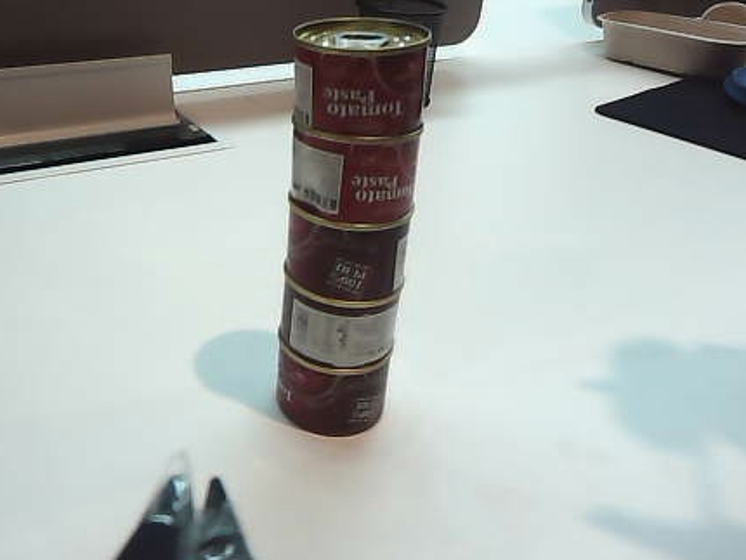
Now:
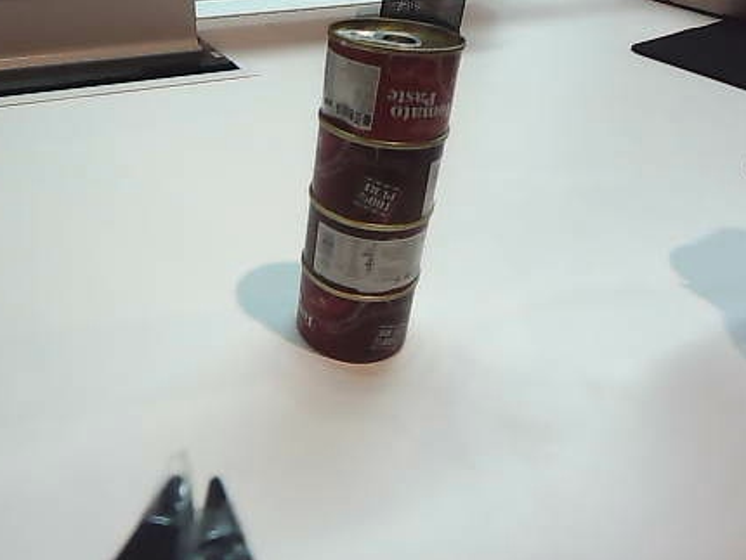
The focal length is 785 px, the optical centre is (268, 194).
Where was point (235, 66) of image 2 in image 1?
[212, 139]
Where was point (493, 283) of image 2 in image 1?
[467, 350]
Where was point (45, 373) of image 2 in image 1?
[29, 458]
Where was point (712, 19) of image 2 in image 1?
[672, 79]
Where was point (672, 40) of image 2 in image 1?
[635, 101]
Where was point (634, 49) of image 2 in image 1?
[598, 111]
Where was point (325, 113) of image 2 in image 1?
[294, 197]
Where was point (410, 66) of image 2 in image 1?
[372, 153]
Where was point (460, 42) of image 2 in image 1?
[419, 127]
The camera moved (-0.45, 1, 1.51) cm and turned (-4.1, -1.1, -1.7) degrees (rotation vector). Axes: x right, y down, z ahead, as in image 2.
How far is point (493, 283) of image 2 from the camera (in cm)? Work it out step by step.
In image 1: (467, 350)
Lens distortion: small
With the camera's turn undone = (467, 350) rotated by (4.1, 1.1, 1.7) degrees = (477, 299)
Parallax in x = 477 - 493 = -16 px
Pixels from centre = 477 - 268 = 209 px
Depth = (focal length × move right - pixels from centre × move ahead) / parallax = (785 × (-0.45) - 209 × 1.51) / (-16) = (-353.25 - 315.59) / (-16) = -668.84 / (-16) = 41.8 cm
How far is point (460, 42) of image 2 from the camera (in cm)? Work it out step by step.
In image 1: (419, 127)
Lens distortion: small
With the camera's turn undone = (419, 127) rotated by (4.1, 1.1, 1.7) degrees = (439, 74)
Parallax in y = 74 - 42 = 32 px
Pixels from centre = 74 - 194 = -120 px
Depth = (focal length × move down - pixels from centre × move ahead) / parallax = (785 × 1 - (-120) × 1.51) / 32 = (785 - (-181.2)) / 32 = 966.2 / 32 = 30.2 cm
